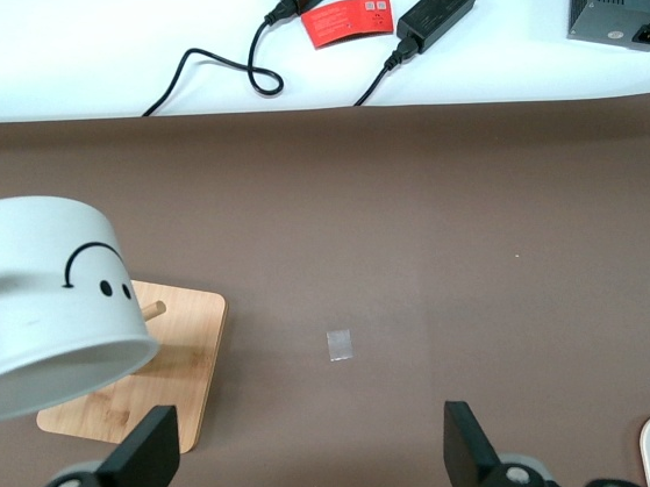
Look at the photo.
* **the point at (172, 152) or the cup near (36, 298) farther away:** the point at (172, 152)
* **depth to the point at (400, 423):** 17.5 inches
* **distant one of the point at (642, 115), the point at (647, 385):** the point at (642, 115)
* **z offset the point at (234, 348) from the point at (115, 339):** 10.2 inches
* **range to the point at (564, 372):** 17.7 inches
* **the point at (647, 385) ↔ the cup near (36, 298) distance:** 20.8 inches
